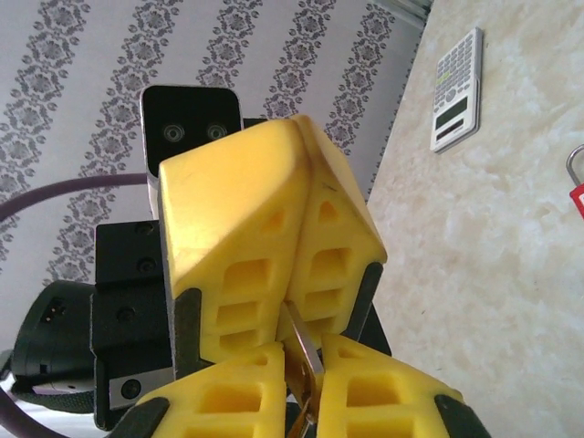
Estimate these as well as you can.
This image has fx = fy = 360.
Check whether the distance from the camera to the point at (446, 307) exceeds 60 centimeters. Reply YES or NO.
NO
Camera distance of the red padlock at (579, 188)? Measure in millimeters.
~281 millimeters
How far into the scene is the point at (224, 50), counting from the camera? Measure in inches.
~26.7 inches
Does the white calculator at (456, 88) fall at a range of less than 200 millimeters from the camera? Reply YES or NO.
NO
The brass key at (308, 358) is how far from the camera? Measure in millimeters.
~77 millimeters
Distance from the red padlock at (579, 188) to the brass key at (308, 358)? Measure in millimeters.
~308 millimeters
